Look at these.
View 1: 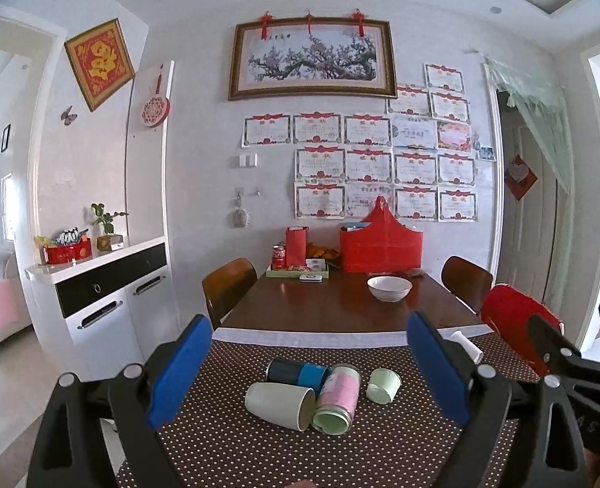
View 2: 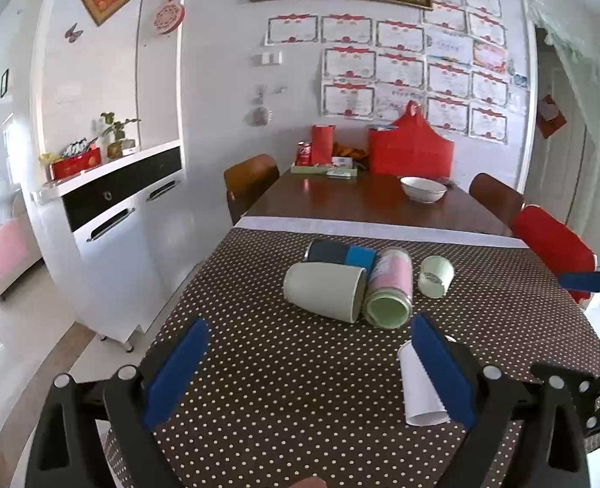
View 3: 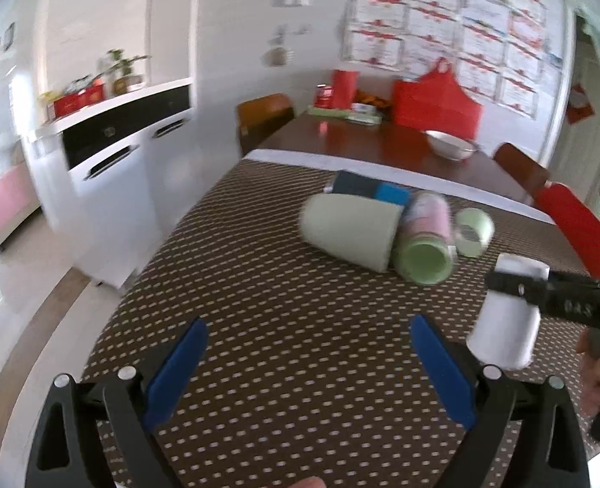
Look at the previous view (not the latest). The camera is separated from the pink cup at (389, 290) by 0.34 m.
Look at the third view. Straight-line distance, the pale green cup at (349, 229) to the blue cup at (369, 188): 0.10 m.
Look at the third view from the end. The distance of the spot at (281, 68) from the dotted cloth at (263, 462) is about 1.73 m.
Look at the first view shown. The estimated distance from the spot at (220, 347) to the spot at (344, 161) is 1.16 m.
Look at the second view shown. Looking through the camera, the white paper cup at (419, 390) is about 0.22 m away.
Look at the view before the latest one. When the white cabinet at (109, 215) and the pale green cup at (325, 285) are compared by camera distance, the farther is the white cabinet.
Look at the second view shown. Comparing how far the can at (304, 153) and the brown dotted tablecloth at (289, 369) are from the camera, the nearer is the brown dotted tablecloth.
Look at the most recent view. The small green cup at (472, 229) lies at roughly 0.32 m from the camera.
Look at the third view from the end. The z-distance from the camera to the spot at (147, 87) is 1.39 m.
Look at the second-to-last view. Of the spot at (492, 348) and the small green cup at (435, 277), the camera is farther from the small green cup at (435, 277).
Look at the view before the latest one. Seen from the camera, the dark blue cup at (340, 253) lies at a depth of 0.43 m.
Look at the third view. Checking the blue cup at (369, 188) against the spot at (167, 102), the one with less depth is the blue cup at (369, 188).
